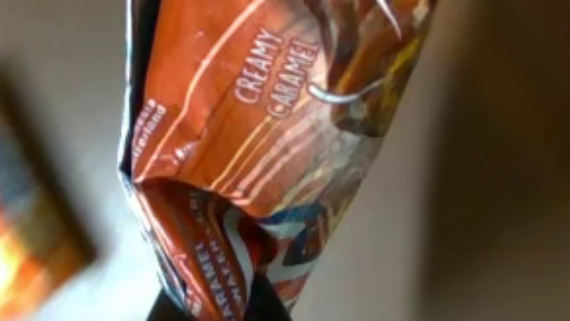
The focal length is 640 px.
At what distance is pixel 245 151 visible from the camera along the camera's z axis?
0.269 ft

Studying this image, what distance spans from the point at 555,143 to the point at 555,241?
0.96 inches

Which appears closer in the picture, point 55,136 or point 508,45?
point 508,45

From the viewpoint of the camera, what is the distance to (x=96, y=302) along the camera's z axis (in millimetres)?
204

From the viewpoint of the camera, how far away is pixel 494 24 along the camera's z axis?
0.535ft

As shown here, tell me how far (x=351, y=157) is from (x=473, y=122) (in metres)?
0.09

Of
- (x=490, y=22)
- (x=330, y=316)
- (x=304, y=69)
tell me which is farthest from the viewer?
(x=330, y=316)

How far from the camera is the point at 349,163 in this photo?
3.43 inches

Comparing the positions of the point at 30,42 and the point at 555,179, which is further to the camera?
the point at 30,42

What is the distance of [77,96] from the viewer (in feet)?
0.63

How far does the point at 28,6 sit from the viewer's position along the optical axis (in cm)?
19.2

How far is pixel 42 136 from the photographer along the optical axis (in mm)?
198

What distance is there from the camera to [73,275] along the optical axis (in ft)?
0.65

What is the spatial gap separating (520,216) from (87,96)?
12.7 cm

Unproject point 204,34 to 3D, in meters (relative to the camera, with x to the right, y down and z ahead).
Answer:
(-0.010, -0.016, 0.079)

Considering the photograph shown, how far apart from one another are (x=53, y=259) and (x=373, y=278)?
3.69 inches

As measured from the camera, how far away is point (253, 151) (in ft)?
0.27

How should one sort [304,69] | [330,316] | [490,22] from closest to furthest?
[304,69] → [490,22] → [330,316]

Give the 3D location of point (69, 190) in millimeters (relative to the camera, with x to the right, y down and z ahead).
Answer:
(-69, 10, 199)

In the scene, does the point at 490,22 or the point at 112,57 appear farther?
the point at 112,57

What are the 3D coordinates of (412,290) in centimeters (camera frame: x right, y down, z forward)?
(3.3, 3.4, 18.0)

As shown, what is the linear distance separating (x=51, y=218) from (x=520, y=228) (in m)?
0.13
